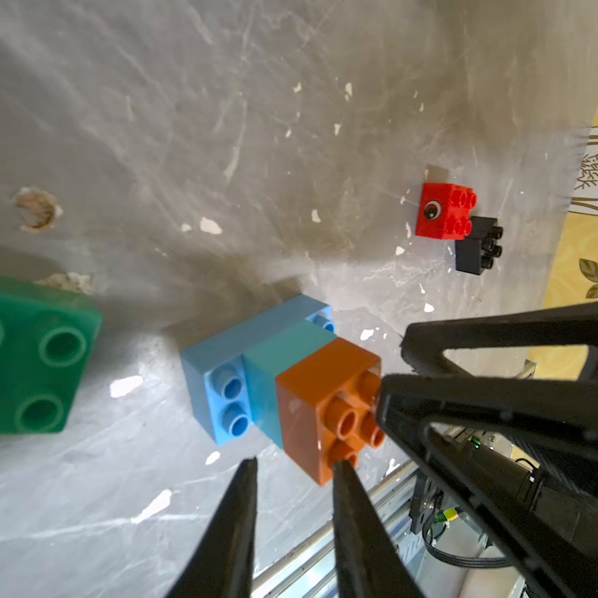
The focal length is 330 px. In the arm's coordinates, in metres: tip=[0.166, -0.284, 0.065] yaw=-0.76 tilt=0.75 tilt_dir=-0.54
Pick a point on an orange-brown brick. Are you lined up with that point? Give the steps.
Orange-brown brick: at (327, 409)
Spot straight below the gripper: (220, 413)
Offset right in the image ≈ 0.016 m
Offset up in the image ≈ 0.014 m
Image right, in the arm's axes = (cos(yaw), sin(yaw)) = (cos(-0.76), sin(-0.76)) = (0.725, -0.689)
Image up, in the arm's axes = (-sin(yaw), cos(yaw)) = (0.689, 0.725)
Move = offset right × image right + offset up × image up = 0.016 × (0.725, -0.689) + 0.014 × (0.689, 0.725) = (0.021, -0.001) m
Goal = tip + move = (0.166, -0.284) + (0.021, -0.001) = (0.187, -0.285) m
Length of the move = √(0.021² + (-0.001)²) = 0.021 m
Lined up (within 0.02 m)? 0.021 ≥ 0.02, so no
